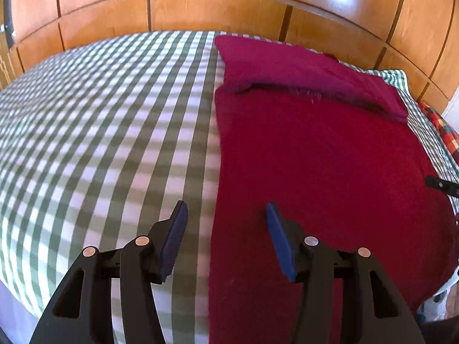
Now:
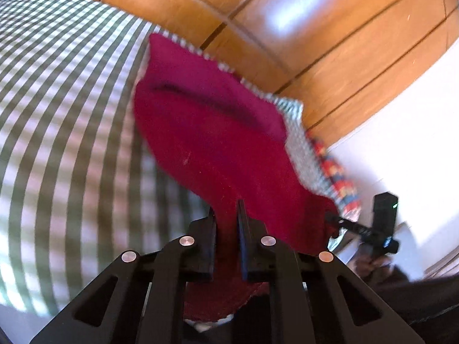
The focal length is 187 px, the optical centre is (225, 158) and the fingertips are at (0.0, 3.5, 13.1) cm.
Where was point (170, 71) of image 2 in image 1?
[253, 68]
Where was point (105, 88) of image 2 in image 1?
[176, 109]
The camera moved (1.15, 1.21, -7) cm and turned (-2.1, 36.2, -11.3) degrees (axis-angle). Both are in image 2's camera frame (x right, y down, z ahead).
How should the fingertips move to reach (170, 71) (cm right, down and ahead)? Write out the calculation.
Match in image 1: (253, 68)
Lens distortion: too large to triangulate
Estimated depth ≈ 27.8 cm
Right of the camera ≈ -9.2 cm
Down from the camera ≈ -14.4 cm
From the fingertips = (right, down, depth) - fingertips = (-9.2, -14.4, 27.8) - (0.0, 3.5, 13.1) = (-9.2, -17.9, 14.7) cm
Between the fingers? no
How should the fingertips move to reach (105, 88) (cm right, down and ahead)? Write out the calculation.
Match in image 1: (176, 109)
Lens distortion: too large to triangulate
Estimated depth ≈ 20.3 cm
Right of the camera ≈ -16.3 cm
Down from the camera ≈ -9.5 cm
From the fingertips = (right, down, depth) - fingertips = (-16.3, -9.5, 20.3) - (0.0, 3.5, 13.1) = (-16.3, -13.0, 7.2) cm
Between the fingers? no
